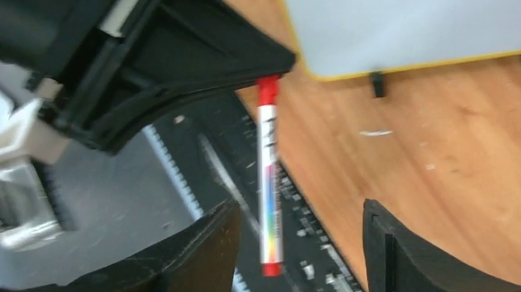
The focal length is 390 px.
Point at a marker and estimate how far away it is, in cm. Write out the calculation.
Position in the image: (271, 225)
Endpoints: (266, 77), (272, 276)
Span in pixels = √((272 − 266)² + (276 − 77)²) = 199 px
Actual span ≈ 11.6 cm
Distance from the camera = focal length × actual span / span in pixels = 390 × 11.6 / 199 = 22.7 cm
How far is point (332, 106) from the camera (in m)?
0.460
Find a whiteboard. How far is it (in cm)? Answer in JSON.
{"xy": [395, 5], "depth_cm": 36.1}
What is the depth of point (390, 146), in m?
0.439
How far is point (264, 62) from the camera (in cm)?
22.3
